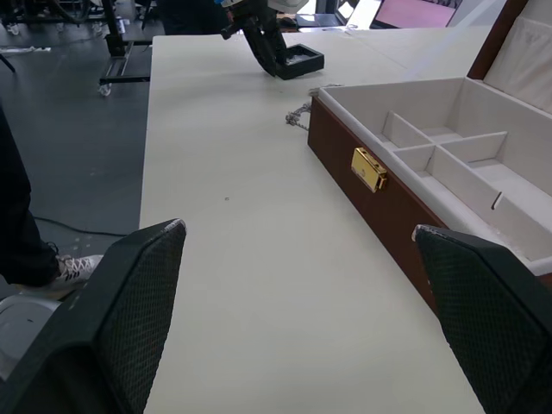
Question: Distance between point 152,243 and point 508,209 please
[1] 749 millimetres [2] 421 millimetres [3] 236 millimetres
Answer: 3

Question: What's the z-distance of point 152,243 from the camera?
[1] 142 millimetres [2] 42 millimetres [3] 77 millimetres
Answer: 3

Question: For this image, is the camera closer to point 267,166 or not, when compared with point 279,391?
[1] Yes [2] No
Answer: 2

Question: Depth estimate for point 213,88, please.
[1] 2155 millimetres [2] 1265 millimetres [3] 743 millimetres [4] 436 millimetres
Answer: 4

Question: If I'm looking through this camera, how far away is point 486,134?
[1] 591 millimetres [2] 291 millimetres [3] 414 millimetres [4] 204 millimetres
Answer: 2

Question: So how far away from us is point 269,240 in this picture?
[1] 165 millimetres [2] 325 millimetres [3] 231 millimetres
Answer: 3

Question: camera to point 508,209 distance pls
[1] 223 millimetres [2] 457 millimetres [3] 108 millimetres
Answer: 1

